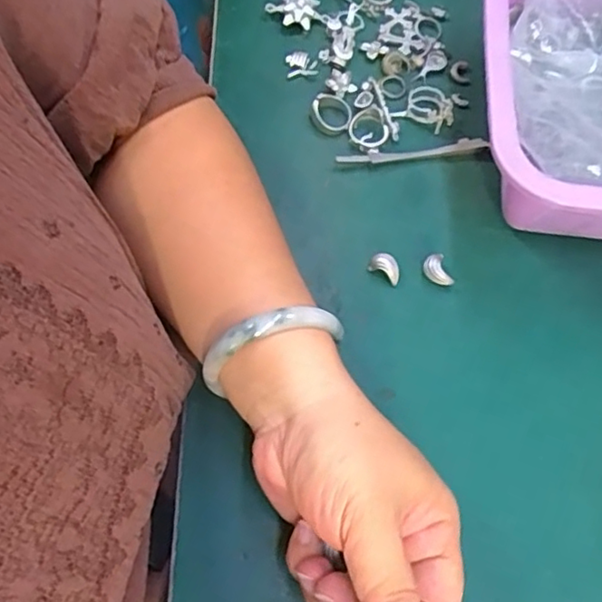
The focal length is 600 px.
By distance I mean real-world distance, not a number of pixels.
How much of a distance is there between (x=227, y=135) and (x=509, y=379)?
0.674ft

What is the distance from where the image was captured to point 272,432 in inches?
9.99

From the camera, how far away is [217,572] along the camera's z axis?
0.289 metres

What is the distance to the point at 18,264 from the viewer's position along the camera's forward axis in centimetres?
19.5

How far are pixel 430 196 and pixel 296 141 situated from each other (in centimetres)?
9.4

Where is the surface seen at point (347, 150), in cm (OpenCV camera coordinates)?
(3.0, -9.6, 38.5)

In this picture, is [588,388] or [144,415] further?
[588,388]

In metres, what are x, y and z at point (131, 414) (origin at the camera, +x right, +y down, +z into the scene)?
(-0.067, 0.045, 0.237)

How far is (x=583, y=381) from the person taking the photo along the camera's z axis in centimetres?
33.6

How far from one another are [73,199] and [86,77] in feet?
0.219

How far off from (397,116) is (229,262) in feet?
0.600

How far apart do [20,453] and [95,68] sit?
16.8cm

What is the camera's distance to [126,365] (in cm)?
23.3

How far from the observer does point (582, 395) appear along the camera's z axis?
333 mm

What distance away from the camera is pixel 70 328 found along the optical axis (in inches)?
8.19

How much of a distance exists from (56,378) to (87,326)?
0.022 m

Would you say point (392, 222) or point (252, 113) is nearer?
point (392, 222)

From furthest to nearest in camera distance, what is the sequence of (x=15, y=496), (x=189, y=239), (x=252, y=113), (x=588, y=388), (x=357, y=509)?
(x=252, y=113) → (x=588, y=388) → (x=189, y=239) → (x=357, y=509) → (x=15, y=496)

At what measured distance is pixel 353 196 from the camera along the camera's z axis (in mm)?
376

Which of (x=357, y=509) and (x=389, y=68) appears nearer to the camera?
(x=357, y=509)

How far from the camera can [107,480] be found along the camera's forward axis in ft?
0.736

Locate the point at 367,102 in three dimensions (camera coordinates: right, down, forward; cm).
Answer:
(4.4, -13.0, 39.6)

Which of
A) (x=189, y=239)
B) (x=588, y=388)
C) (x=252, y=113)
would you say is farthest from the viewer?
(x=252, y=113)
